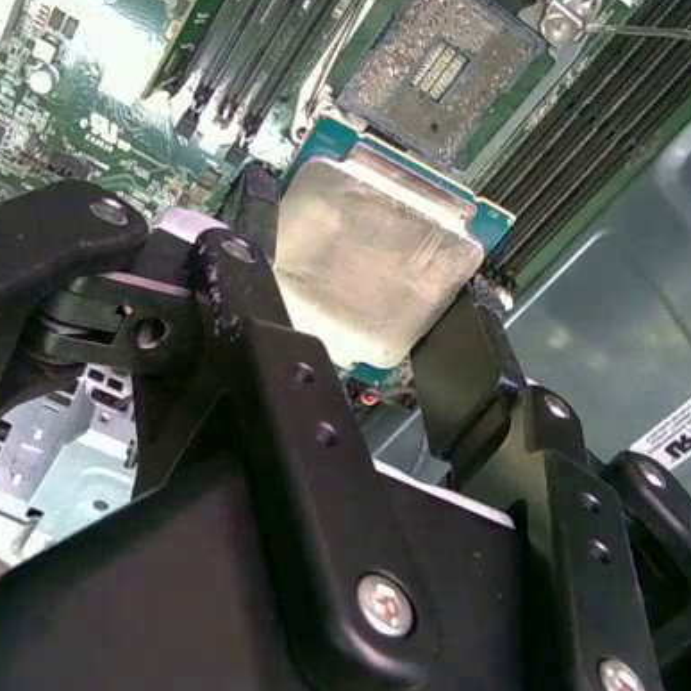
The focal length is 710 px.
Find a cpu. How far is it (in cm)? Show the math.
Pixel: (374, 256)
Opposite edges: (278, 204), (451, 304)
Apparent span = sqrt((451 - 278)^2 + (304 - 204)^2) = 200 px
Actual span ≈ 4.2 cm
Distance from the camera = focal length * actual span / apparent span = 710 * 4.2 / 200 = 14.9 cm
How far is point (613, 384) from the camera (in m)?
0.239
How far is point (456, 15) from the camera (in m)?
0.241
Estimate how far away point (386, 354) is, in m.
0.158
